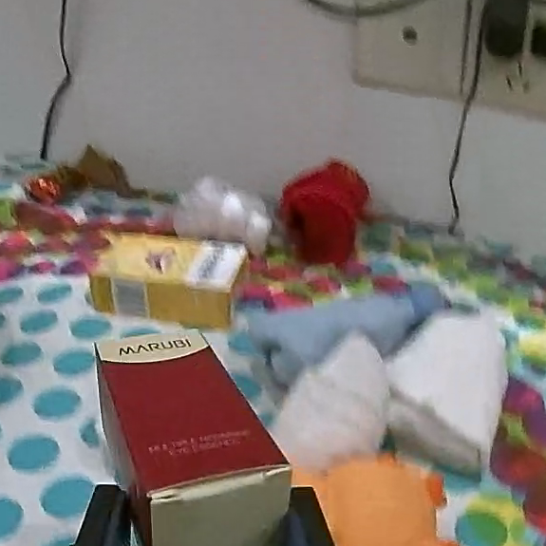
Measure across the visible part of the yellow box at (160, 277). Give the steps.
Physical size ~ 8.4 cm
Edge pixels: (96, 270), (234, 287)
Apparent size = sqrt((234 - 96)**2 + (287 - 270)**2) = 139 px
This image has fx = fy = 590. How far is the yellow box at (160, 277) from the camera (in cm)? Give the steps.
Distance = focal length * physical size / apparent size = 590 * 8.4 / 139 = 35.7 cm
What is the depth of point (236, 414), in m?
0.121
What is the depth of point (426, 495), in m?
0.199
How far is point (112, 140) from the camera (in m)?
0.514
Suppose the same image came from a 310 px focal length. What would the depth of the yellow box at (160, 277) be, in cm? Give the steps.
Distance = focal length * physical size / apparent size = 310 * 8.4 / 139 = 18.7 cm
